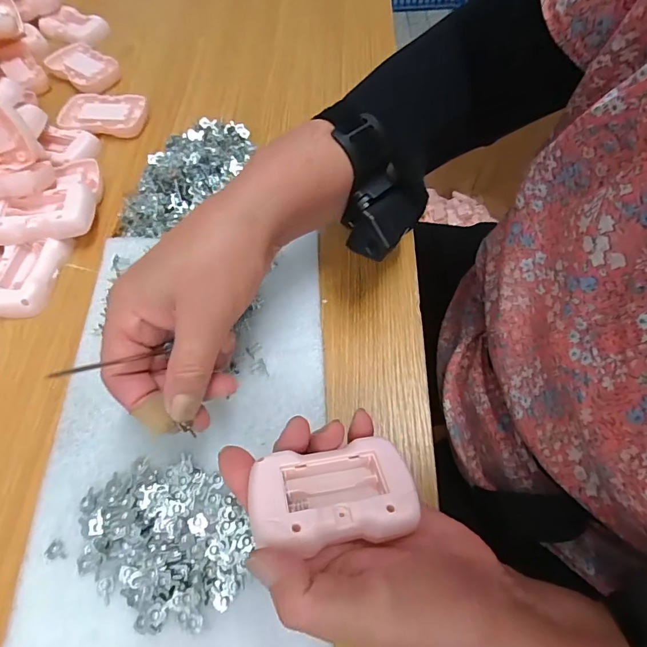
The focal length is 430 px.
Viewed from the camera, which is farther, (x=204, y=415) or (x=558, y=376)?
(x=558, y=376)

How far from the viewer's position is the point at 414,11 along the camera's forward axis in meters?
1.94

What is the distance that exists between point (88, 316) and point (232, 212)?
186 millimetres

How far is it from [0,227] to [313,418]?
313mm

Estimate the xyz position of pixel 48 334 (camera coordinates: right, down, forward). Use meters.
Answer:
(-0.222, 0.009, 0.346)

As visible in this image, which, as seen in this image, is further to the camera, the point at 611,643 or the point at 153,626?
the point at 153,626

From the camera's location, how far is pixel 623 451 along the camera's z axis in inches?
9.08

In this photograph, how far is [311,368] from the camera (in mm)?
318

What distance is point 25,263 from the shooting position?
382 millimetres

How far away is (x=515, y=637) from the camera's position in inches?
7.34

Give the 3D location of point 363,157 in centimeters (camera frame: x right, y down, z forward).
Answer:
(2.6, -10.9, 28.2)

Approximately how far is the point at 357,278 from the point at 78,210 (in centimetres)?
25.0

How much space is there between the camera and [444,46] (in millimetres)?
321

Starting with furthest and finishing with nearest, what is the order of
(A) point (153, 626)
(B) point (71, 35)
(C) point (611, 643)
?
(B) point (71, 35), (A) point (153, 626), (C) point (611, 643)

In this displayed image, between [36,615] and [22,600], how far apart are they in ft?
0.05

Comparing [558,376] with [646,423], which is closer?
[646,423]

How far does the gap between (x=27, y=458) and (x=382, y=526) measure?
0.25 metres

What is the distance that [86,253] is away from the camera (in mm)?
392

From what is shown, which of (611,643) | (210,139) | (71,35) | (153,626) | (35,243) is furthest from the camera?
(71,35)

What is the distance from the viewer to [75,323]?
0.35 metres

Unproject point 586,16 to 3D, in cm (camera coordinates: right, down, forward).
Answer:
(14.3, -16.7, 23.3)

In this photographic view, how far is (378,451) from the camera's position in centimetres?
23.9
